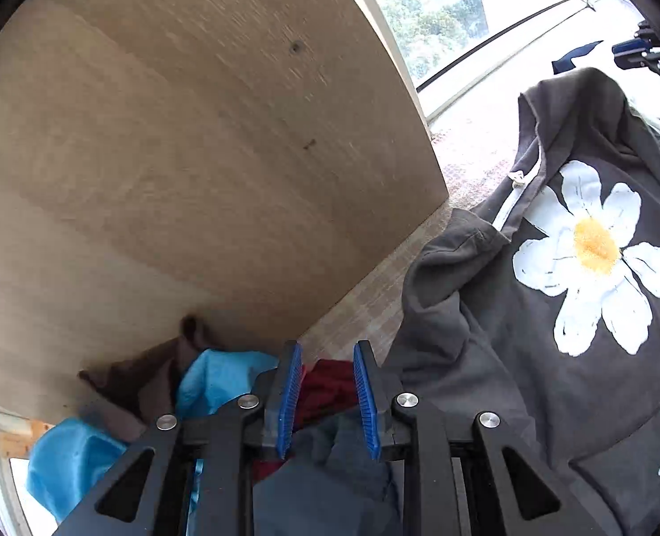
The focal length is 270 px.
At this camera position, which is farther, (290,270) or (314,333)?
(314,333)

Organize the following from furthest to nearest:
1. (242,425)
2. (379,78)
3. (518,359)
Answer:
(518,359) > (379,78) > (242,425)

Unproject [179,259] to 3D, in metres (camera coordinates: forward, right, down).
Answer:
(0.152, -0.094, -0.006)

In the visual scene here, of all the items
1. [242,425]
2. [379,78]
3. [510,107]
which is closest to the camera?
[242,425]

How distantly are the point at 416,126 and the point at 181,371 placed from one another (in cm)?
27.0

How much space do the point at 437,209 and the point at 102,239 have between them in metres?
0.292

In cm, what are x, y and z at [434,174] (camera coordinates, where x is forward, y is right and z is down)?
(22.1, 9.3, -8.4)

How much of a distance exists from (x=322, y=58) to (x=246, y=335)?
224 mm

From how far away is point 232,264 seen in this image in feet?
0.577

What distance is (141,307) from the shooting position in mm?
157

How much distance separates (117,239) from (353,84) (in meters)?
0.161

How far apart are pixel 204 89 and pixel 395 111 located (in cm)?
11.8

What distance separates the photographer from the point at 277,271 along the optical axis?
0.203 metres

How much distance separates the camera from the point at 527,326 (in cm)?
19.5

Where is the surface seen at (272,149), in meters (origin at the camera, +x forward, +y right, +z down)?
(0.138, -0.031, -0.065)

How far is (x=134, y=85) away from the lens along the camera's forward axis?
7.8 centimetres

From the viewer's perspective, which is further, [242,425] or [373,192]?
[373,192]

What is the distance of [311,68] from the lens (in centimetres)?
11.5

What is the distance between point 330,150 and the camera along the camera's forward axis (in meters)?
0.155

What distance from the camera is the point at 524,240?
219mm

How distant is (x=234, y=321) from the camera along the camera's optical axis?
0.215m

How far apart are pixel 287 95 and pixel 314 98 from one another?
15 millimetres
